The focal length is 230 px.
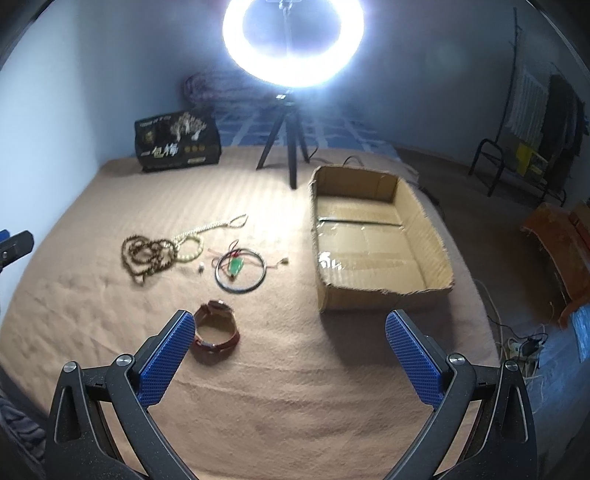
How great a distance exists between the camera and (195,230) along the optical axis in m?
0.353

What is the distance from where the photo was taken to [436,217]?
0.414 m

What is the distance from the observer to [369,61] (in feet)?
3.766

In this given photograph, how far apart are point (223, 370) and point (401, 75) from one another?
190.3cm

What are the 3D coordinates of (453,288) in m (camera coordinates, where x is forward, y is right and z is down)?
(0.283, 0.255, 0.068)

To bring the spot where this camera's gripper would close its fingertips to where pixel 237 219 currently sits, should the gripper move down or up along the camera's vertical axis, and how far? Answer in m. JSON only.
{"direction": "up", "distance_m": 0.080}

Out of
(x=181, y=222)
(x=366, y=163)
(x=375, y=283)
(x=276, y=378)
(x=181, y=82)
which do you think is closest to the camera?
(x=276, y=378)

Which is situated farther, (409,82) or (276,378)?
(409,82)

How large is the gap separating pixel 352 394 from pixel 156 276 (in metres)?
0.295

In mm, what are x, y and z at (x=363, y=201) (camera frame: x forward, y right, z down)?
(411, 140, -84)

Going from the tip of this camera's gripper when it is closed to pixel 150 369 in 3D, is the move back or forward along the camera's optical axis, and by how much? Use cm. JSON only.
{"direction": "back", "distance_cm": 6.8}

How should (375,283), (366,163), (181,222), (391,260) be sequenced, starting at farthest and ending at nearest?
(366,163) → (181,222) → (391,260) → (375,283)

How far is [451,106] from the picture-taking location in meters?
1.221

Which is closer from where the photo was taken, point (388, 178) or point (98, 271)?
point (98, 271)

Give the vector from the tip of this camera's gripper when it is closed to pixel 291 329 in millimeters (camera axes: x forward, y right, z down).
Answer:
(116, 0, 59)

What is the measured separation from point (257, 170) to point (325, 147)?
26.2 cm

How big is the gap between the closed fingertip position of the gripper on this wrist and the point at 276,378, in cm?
12.5

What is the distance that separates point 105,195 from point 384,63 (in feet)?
5.891

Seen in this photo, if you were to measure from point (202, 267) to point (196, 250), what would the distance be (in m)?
0.040

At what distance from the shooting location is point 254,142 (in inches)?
26.33

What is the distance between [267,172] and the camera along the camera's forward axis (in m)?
0.499

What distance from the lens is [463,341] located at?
0.716ft

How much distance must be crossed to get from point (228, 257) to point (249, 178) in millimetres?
228

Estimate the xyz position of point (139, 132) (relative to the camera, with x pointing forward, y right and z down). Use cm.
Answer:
(44.2, -39.4, -29.6)

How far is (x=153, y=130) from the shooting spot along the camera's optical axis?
1.472ft

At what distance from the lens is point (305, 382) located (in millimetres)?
201

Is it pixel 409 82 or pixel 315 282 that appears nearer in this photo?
pixel 315 282
